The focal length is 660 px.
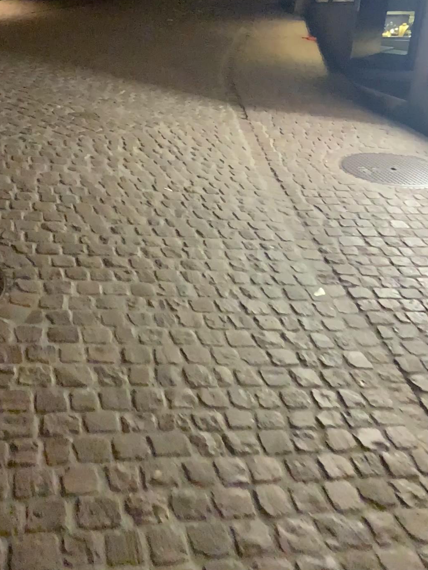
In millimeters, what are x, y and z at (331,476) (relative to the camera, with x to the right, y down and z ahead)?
(331, 539, 1895)

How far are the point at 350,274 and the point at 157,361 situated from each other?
47.0 inches

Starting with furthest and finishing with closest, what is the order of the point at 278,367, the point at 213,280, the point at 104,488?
1. the point at 213,280
2. the point at 278,367
3. the point at 104,488

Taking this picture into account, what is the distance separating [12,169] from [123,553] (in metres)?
2.42

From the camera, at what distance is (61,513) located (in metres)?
1.60

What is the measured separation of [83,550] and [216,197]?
2.42 meters

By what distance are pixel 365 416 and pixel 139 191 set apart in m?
1.87

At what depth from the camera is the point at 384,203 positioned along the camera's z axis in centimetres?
390

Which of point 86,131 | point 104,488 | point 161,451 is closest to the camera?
point 104,488

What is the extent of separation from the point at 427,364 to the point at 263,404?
2.42 ft

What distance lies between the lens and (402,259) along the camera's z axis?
10.7 feet

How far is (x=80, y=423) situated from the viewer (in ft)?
6.20

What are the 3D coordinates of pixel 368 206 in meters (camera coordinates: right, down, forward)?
(0.89, -0.46, 3.84)

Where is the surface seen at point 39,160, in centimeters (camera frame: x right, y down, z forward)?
(-97, -70, 363)

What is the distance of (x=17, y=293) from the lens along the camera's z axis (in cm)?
243

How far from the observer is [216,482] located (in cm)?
180

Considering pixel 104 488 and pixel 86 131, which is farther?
pixel 86 131

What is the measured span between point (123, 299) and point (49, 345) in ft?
1.42

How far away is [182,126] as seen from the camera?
471 centimetres

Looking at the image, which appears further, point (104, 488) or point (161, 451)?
point (161, 451)

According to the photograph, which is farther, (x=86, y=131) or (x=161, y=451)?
(x=86, y=131)

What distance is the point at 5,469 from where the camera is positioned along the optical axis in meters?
1.69

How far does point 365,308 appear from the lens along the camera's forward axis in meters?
2.79
